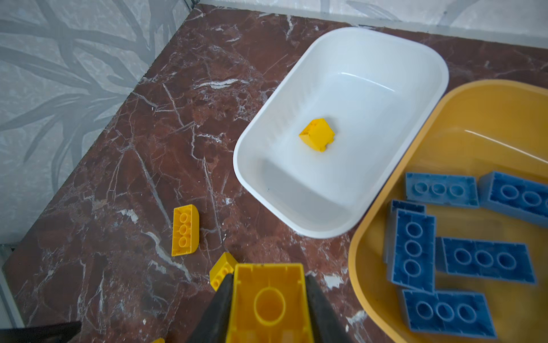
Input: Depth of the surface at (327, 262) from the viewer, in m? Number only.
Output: 0.234
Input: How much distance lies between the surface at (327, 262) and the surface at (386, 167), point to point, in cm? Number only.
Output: 12.4
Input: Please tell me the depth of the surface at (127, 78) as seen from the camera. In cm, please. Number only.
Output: 50.6
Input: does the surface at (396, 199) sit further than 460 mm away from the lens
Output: nope
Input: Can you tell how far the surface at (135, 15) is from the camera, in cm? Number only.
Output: 47.1
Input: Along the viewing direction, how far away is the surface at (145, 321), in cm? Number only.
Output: 27.4
